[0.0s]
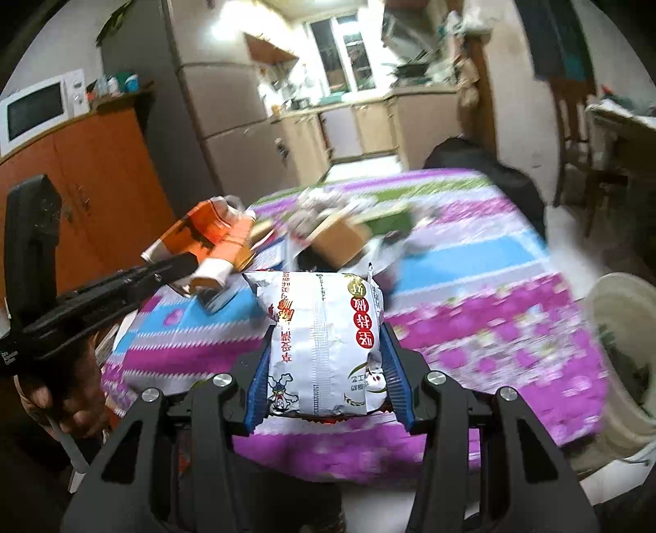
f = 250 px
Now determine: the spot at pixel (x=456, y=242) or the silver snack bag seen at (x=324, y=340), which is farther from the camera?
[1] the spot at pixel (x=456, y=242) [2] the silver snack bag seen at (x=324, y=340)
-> [1]
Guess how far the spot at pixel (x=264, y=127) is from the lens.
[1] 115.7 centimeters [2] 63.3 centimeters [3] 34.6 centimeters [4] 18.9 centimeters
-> [1]
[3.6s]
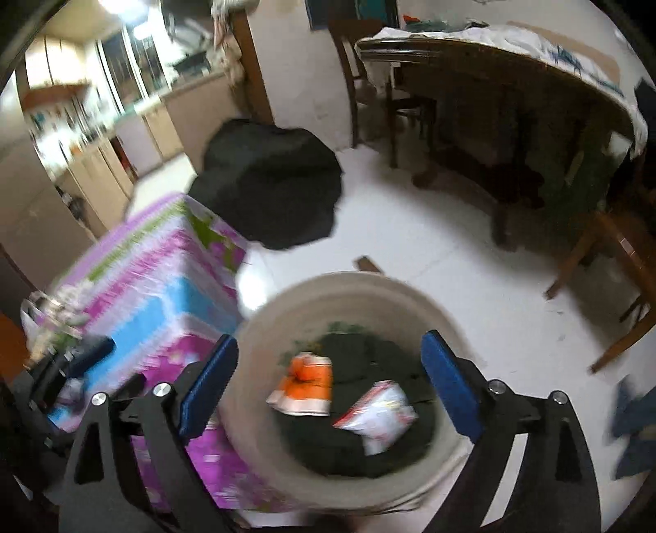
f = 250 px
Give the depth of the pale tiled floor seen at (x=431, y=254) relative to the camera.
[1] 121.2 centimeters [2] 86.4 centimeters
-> [2]
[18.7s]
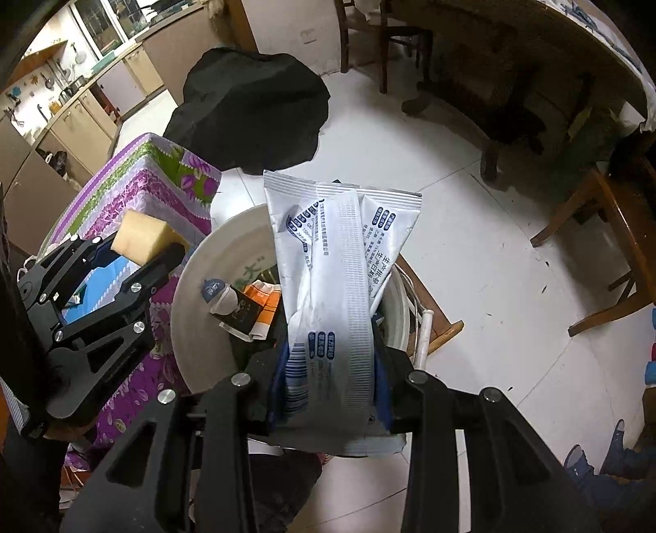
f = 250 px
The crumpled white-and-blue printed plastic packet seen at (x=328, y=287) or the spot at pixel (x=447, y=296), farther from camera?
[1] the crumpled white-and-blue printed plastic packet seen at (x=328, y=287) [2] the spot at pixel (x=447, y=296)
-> [2]
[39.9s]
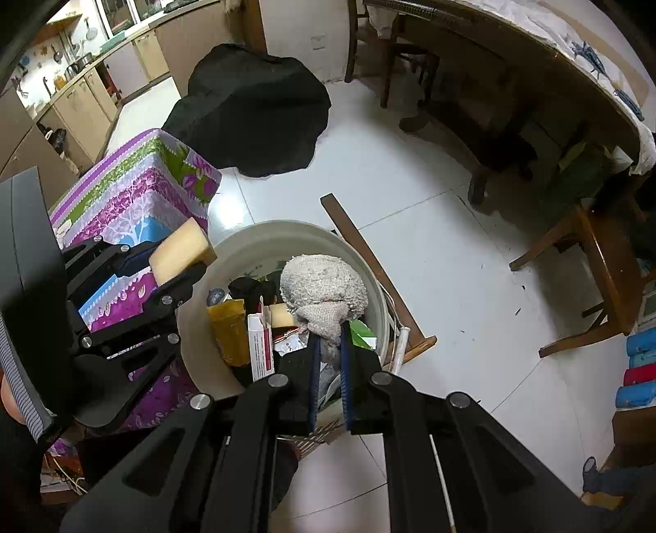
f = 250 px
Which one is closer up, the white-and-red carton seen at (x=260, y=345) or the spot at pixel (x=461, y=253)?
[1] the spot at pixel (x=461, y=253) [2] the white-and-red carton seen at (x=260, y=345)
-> [2]
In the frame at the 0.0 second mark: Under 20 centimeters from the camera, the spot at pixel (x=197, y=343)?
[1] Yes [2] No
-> [2]
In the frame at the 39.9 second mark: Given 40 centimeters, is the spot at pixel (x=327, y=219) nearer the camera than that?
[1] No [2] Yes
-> [1]
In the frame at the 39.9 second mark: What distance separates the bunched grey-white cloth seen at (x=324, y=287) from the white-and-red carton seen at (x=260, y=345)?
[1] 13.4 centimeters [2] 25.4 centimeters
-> [1]
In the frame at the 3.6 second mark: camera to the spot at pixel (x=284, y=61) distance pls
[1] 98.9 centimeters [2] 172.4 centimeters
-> [1]
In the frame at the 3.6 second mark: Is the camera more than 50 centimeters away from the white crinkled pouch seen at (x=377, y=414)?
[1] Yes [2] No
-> [2]
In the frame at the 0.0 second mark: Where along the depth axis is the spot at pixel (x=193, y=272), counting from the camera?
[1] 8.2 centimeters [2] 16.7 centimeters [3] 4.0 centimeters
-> [2]
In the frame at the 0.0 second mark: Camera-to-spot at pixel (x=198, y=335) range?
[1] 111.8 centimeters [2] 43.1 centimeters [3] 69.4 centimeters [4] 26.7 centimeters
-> [4]
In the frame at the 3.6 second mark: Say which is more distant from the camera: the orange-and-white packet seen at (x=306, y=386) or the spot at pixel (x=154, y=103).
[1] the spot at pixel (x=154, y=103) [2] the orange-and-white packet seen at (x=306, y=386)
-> [1]
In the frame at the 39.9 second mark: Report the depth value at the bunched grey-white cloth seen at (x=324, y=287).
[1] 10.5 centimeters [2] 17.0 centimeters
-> [2]
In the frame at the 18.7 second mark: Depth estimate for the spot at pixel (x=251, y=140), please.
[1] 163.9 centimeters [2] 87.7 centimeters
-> [2]
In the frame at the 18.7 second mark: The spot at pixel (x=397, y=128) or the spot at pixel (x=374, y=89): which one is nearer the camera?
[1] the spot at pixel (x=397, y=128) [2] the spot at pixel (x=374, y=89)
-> [1]
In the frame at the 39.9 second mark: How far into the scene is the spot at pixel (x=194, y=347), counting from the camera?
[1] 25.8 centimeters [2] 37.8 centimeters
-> [1]
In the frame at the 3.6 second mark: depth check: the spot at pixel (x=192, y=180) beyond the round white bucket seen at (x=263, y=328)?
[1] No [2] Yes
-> [2]
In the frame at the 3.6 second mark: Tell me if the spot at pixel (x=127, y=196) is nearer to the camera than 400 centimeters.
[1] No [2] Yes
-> [2]
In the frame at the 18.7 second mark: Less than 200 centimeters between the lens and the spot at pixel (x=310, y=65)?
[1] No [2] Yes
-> [2]
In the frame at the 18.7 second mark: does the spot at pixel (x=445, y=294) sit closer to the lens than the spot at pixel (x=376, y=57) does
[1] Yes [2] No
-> [1]
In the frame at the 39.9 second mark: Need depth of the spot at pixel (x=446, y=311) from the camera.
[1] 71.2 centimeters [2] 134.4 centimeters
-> [1]
